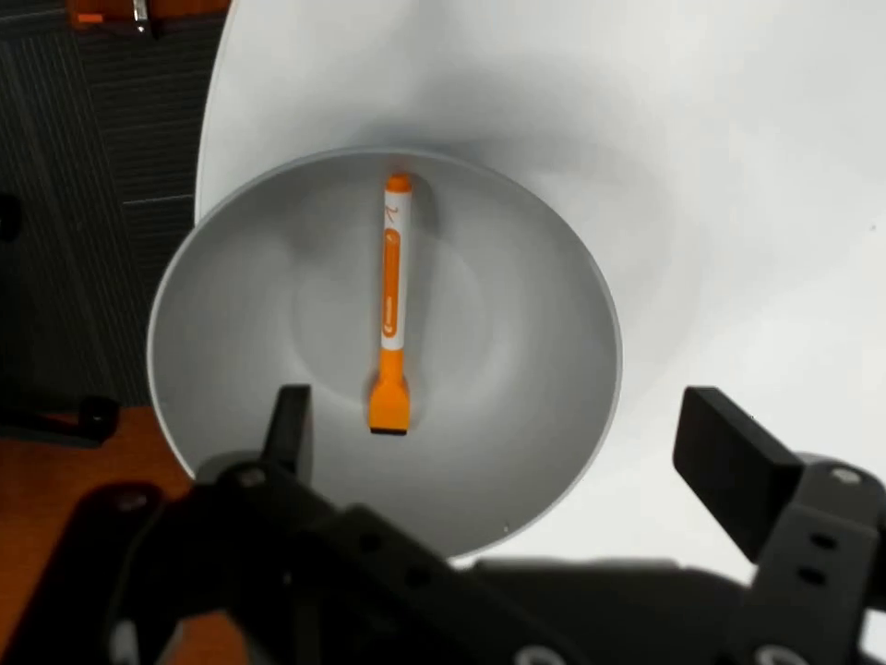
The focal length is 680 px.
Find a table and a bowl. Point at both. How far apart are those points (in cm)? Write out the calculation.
Table: pixel (765, 203), depth ≈ 27.6 cm
Bowl: pixel (527, 323), depth ≈ 29.3 cm
Difference in the image plane ≈ 10.5 cm
Depth difference = 29.3 - 27.6 = 1.7 cm
Total distance = sqrt(difference in the image plane^2 + depth difference^2) = sqrt(10.5^2 + 1.7^2) = 10.6 cm
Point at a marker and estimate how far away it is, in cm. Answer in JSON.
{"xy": [394, 296], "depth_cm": 28.4}
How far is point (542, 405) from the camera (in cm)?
29.1
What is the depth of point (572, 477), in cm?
26.8
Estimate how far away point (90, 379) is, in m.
1.19
